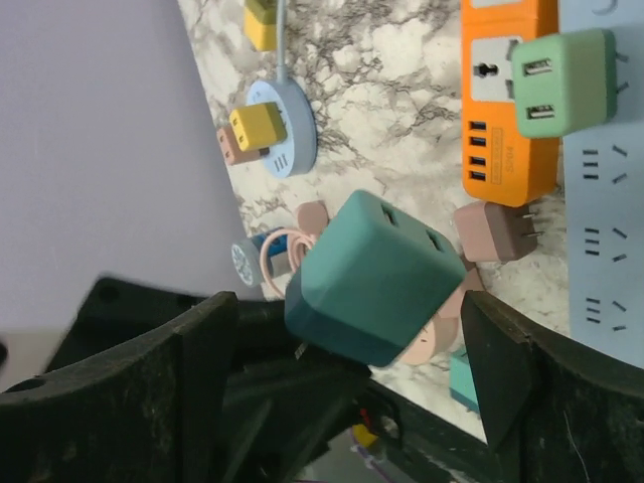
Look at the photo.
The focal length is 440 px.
[request] For the teal plug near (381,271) and the orange power strip near (508,161), which is closer to the gripper's fingertips?
[reply] the teal plug
[request] in the image, relative to the blue power strip near (618,153), is the teal plug left or right?
[reply] left
[request] i need to know: does the teal plug go farther from the camera or closer to the camera when it's moved to the blue power strip near (618,153)?
[reply] farther
[request] When the blue power strip near (618,153) is moved to the teal plug, is the motion up or down in the image?
[reply] down
